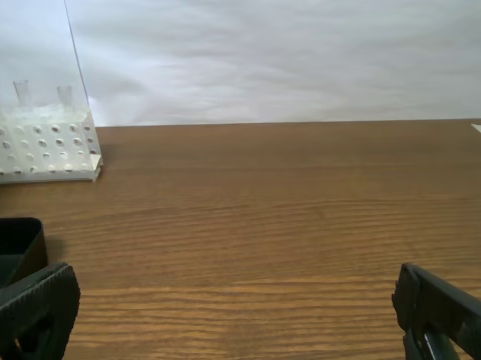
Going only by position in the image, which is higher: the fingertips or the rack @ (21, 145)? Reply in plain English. The rack @ (21, 145) is higher in the image.
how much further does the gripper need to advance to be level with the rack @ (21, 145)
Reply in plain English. Moving straight along its axis, the tool tip reaches the level of the rack @ (21, 145) after 292 mm.
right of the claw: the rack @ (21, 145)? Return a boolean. false
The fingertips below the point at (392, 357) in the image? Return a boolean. False.
